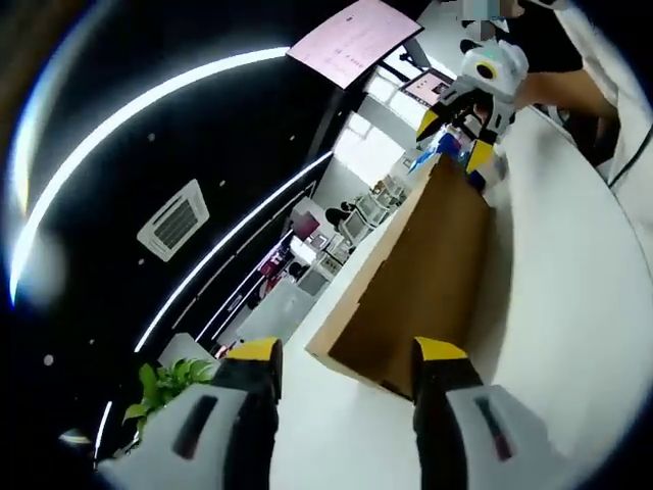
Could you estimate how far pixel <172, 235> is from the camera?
206 cm.
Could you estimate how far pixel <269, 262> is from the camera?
354 cm.
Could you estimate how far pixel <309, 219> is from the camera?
391 cm.
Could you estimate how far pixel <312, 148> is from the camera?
439 cm.
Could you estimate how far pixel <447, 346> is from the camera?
9 cm.
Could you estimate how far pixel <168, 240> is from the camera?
203 cm.
